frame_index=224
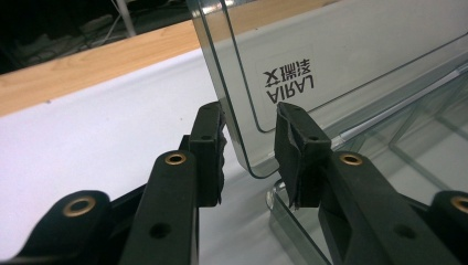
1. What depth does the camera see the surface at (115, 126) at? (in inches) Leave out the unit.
6.7
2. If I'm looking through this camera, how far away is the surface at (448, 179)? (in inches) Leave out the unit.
5.4
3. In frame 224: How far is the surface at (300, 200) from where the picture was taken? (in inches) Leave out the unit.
3.5
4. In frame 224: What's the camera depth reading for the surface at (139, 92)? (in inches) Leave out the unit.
7.6
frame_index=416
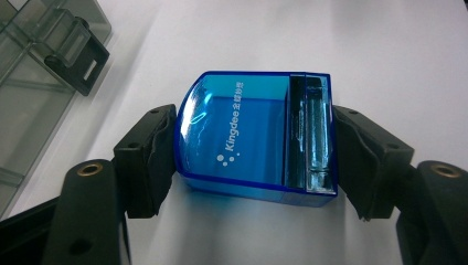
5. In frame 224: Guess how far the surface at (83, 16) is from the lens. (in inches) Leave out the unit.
63.3
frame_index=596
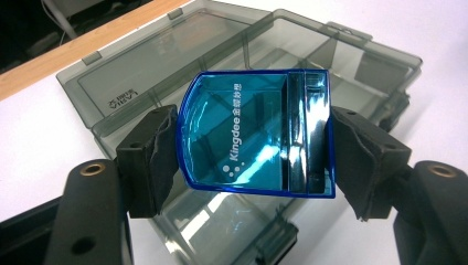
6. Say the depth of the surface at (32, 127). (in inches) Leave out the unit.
9.0
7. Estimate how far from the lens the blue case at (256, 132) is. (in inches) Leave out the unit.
3.9
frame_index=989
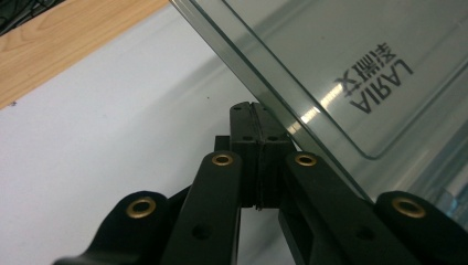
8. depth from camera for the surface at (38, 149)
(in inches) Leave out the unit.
4.8
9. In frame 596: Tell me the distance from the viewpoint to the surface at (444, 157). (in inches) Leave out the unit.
6.5
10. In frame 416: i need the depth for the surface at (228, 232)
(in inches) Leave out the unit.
3.6
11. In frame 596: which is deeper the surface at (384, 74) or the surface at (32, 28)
surface at (32, 28)
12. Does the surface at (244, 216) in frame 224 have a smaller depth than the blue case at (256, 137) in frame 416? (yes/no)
no
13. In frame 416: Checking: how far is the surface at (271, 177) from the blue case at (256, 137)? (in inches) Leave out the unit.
0.6
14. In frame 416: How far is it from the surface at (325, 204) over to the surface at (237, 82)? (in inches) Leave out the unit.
2.3
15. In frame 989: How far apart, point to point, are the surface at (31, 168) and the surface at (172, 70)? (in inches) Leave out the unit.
3.4
